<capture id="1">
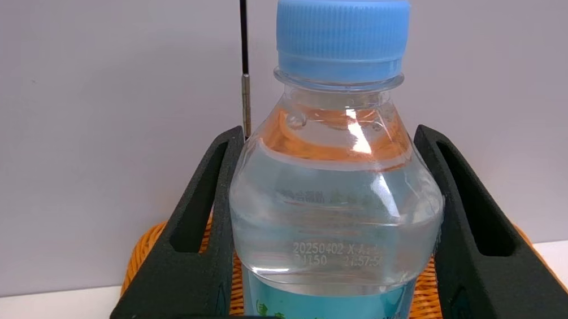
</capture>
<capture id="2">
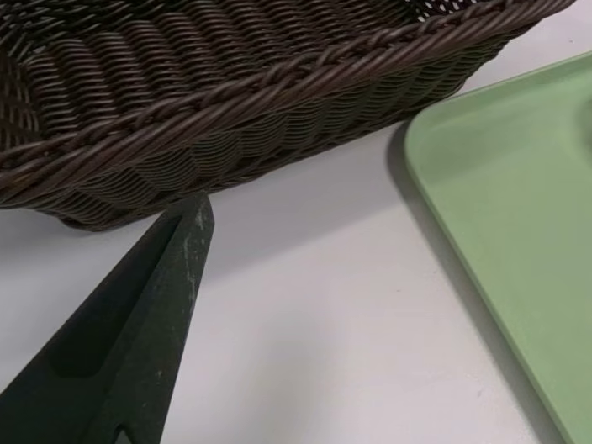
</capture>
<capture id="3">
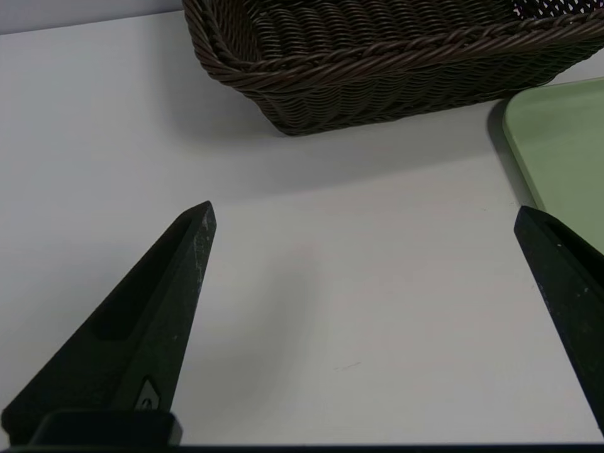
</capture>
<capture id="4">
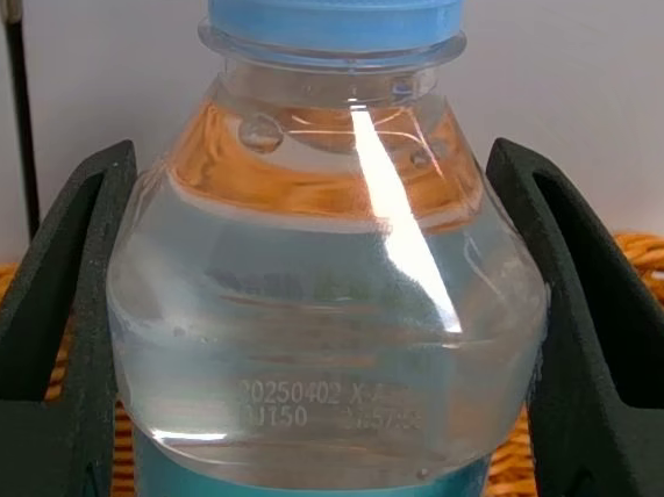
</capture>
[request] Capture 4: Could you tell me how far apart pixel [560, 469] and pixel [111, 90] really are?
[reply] 13.0 cm
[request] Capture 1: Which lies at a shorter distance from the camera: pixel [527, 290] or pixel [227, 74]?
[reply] pixel [527, 290]
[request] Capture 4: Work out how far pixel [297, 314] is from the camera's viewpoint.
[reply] 8.9 cm
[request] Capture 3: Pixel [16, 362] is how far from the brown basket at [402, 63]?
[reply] 29.0 cm
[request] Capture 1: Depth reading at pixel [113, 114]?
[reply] 24.4 cm
